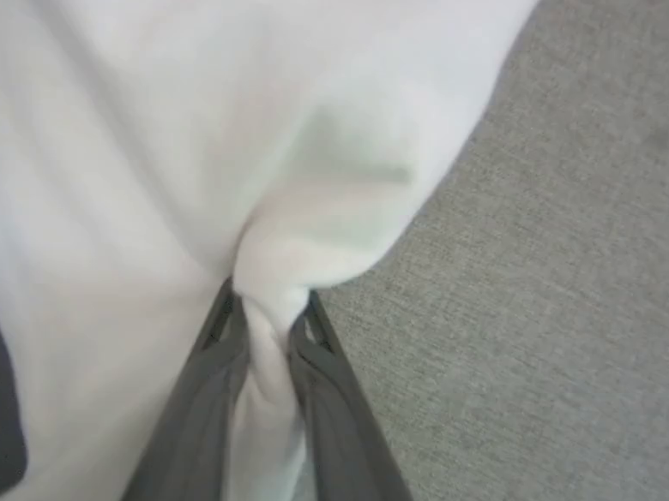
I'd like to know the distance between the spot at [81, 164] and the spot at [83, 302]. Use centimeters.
3.4 centimeters.
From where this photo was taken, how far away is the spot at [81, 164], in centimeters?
9.2 centimeters.
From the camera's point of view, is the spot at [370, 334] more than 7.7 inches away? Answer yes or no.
No.
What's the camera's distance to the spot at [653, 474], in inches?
5.1 inches.
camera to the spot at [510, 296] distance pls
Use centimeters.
12.0 centimeters.
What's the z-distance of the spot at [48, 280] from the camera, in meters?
0.095 meters.
